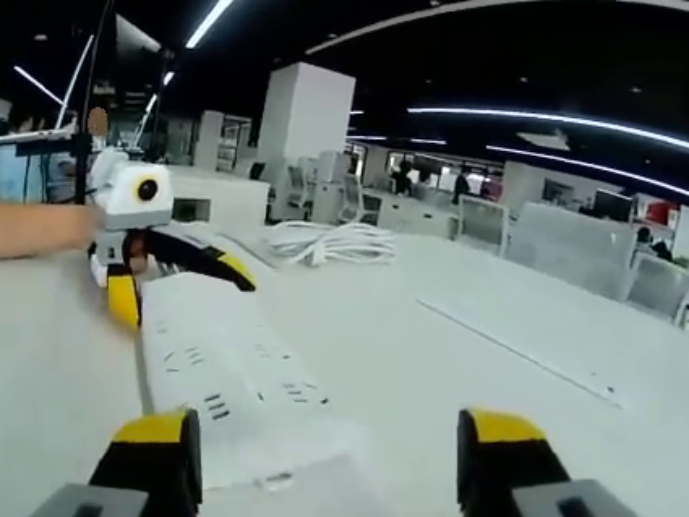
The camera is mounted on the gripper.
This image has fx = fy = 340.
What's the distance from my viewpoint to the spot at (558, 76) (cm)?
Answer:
302
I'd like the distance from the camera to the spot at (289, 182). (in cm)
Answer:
465
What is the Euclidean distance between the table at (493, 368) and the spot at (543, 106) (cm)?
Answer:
504
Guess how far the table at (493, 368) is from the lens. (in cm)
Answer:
28
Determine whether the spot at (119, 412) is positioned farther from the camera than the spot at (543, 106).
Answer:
No.
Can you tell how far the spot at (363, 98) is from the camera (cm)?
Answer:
550
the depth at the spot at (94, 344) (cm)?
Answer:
21
